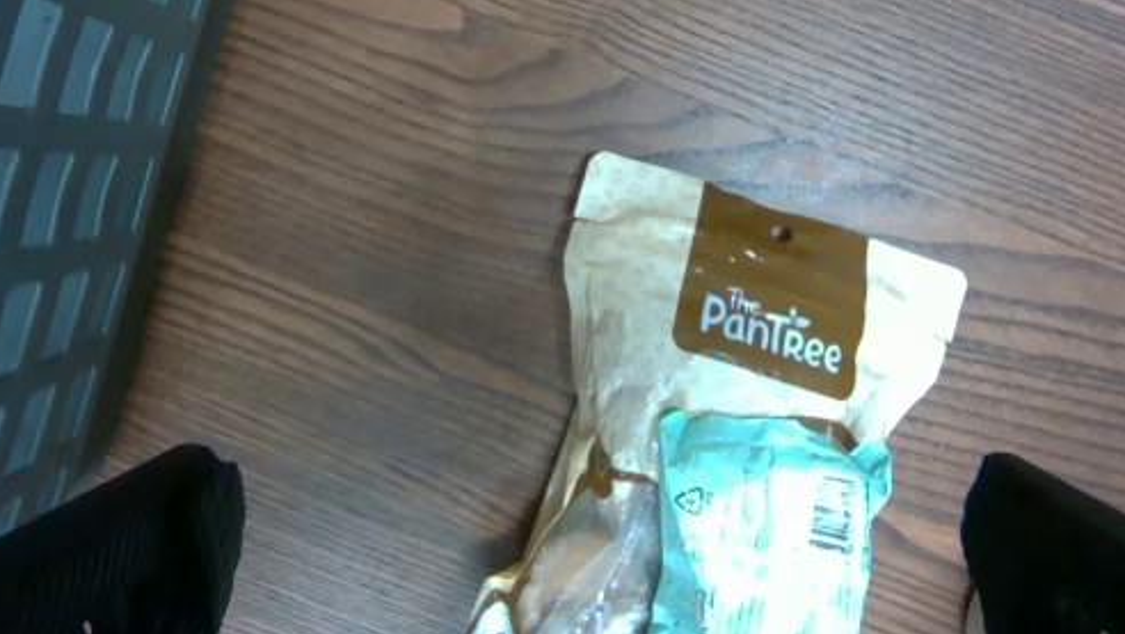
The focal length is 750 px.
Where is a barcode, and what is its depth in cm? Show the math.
Pixel: (838, 493)
Edges: (829, 550), (838, 478)
Apparent span = √((838 - 829)² + (550 - 478)²) = 73 px
True span ≈ 2.3 cm
Depth = focal length · true span / apparent span = 750 · 2.3 / 73 = 23.6 cm
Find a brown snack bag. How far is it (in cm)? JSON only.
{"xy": [751, 314], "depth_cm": 25.8}
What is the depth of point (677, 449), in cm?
24.0
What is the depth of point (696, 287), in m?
0.26
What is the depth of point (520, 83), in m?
0.29
